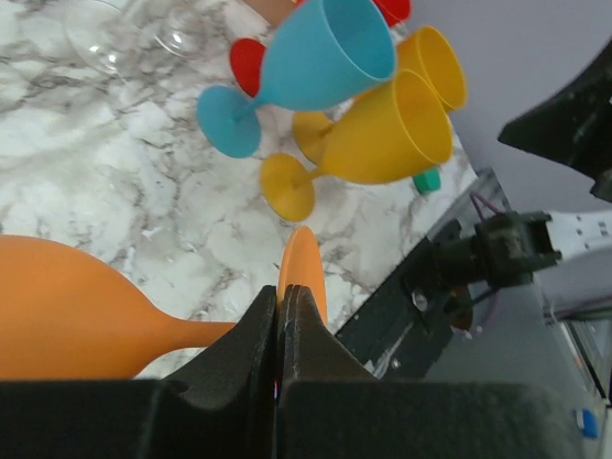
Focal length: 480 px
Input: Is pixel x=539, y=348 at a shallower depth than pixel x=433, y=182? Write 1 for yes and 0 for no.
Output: 0
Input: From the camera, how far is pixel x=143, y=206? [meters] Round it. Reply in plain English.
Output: 0.37 m, roughly.
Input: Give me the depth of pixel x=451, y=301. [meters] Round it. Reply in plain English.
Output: About 0.66 m.
